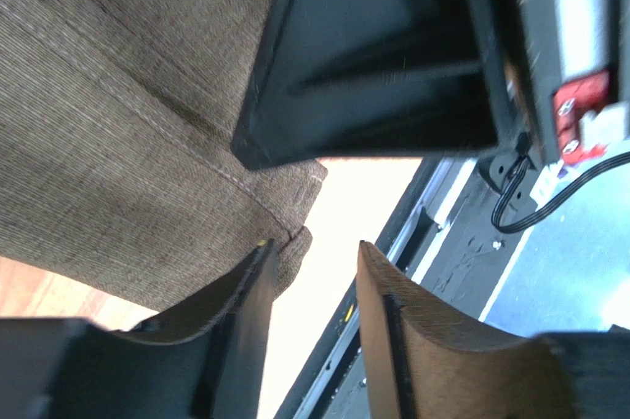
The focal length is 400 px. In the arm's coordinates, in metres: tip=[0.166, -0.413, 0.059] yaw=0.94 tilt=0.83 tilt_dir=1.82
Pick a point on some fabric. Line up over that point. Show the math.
Fabric: at (83, 178)
Going straight down, the gripper lands at: (256, 217)
Error right in the image ~ -0.068 m
Error up in the image ~ 0.027 m
Image right, in the arm's axes = (cos(yaw), sin(yaw)) = (cos(0.94), sin(0.94)) = (0.590, 0.808)
Image up, in the arm's axes = (-sin(yaw), cos(yaw)) = (-0.808, 0.590)
Move = error right * image right + error up * image up = -0.068 * (0.590, 0.808) + 0.027 * (-0.808, 0.590) = (-0.062, -0.039) m
New position = tip + move = (0.166, -0.413) + (-0.062, -0.039) = (0.104, -0.452) m
Length of the move = sqrt((-0.062)**2 + (-0.039)**2) = 0.073 m
Already lined up (within 0.02 m)? 0.073 >= 0.02, so no
